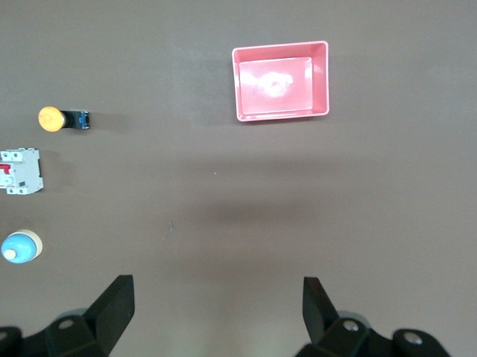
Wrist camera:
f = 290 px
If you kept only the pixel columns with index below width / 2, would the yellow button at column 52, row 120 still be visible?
yes

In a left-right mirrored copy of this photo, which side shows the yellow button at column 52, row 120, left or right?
right

